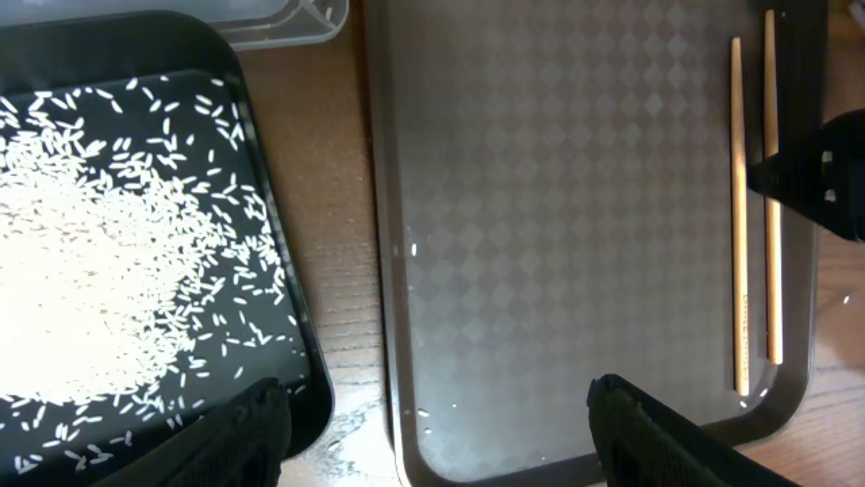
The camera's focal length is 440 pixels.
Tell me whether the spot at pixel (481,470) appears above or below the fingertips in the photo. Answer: The spot at pixel (481,470) appears below the fingertips in the photo.
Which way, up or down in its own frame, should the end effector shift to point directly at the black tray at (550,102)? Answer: Go up.
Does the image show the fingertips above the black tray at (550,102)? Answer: No.
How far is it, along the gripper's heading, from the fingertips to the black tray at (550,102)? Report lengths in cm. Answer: Approx. 19.0 cm.
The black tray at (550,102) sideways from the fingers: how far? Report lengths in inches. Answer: It's 2.6 in right.
